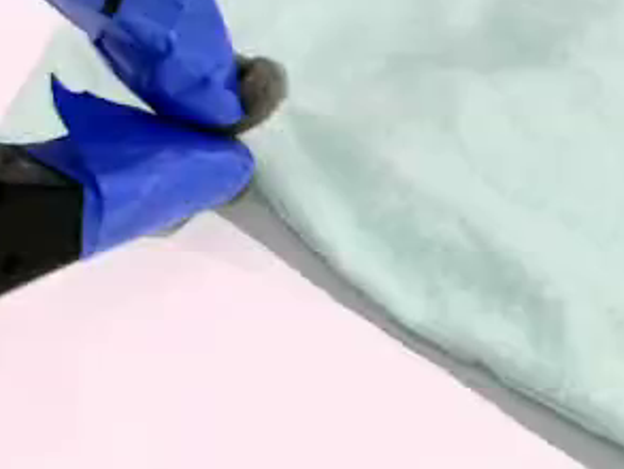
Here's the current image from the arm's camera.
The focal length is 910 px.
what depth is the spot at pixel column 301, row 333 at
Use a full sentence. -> From the viewpoint of this photo, the spot at pixel column 301, row 333 is 18.9 centimetres away.
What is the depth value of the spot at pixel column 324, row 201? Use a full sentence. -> The spot at pixel column 324, row 201 is at a depth of 21.8 centimetres.
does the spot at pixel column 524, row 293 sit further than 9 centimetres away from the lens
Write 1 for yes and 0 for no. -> 1
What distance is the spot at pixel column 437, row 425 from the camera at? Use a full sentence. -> From the viewpoint of this photo, the spot at pixel column 437, row 425 is 16.6 centimetres away.
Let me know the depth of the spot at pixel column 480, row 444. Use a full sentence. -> The spot at pixel column 480, row 444 has a depth from the camera of 16.1 centimetres.
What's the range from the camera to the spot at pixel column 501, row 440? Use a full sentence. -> Relative to the camera, the spot at pixel column 501, row 440 sits at a depth of 16.2 centimetres.
